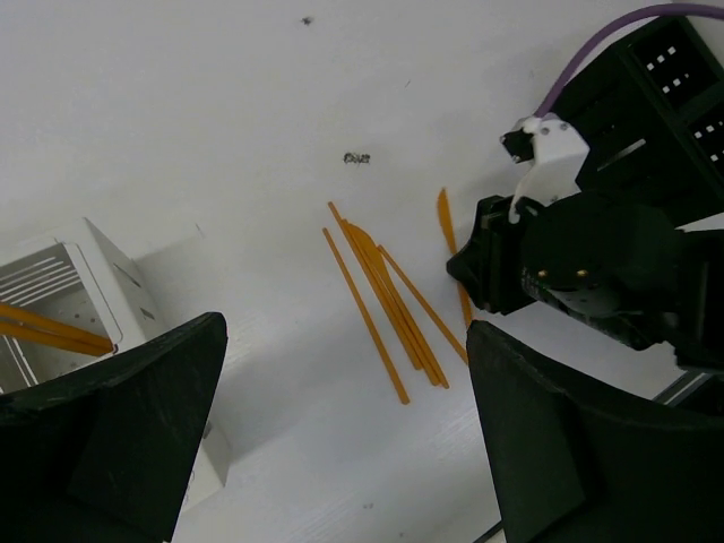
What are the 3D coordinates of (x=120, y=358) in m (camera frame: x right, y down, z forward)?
(-0.056, 0.019, 0.102)

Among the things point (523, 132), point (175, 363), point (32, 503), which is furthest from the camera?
point (523, 132)

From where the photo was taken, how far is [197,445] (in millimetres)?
127

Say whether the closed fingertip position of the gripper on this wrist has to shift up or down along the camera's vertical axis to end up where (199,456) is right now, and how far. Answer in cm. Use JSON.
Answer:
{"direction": "down", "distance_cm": 9.3}

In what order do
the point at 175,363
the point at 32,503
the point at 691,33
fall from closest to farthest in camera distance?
the point at 32,503
the point at 175,363
the point at 691,33

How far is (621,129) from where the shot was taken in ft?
1.45

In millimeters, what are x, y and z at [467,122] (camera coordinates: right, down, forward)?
(121, -176, 509)

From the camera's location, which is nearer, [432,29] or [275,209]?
[275,209]

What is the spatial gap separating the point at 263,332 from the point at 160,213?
0.477 feet

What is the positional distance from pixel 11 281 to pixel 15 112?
0.688ft

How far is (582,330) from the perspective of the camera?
489mm

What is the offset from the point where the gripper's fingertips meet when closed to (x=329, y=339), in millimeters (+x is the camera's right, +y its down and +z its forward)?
(-25, 44, 273)

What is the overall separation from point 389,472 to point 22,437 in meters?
0.39

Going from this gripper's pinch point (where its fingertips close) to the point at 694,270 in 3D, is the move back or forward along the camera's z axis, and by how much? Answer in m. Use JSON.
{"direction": "forward", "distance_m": 0.106}

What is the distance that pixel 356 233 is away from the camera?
1.476 ft

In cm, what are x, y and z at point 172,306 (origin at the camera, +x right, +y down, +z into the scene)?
(-16.9, 2.7, 39.5)

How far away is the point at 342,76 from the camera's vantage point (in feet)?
1.58

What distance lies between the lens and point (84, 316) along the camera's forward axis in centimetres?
35.5

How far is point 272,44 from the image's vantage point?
18.54 inches

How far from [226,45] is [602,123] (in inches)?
15.70

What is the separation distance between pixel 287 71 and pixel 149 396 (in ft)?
1.46

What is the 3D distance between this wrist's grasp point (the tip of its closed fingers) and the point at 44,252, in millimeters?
230

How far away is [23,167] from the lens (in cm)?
38.9

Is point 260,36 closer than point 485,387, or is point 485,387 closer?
point 485,387

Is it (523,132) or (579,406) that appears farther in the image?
(523,132)

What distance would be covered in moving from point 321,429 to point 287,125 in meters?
0.30

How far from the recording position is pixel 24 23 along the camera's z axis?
0.41 meters
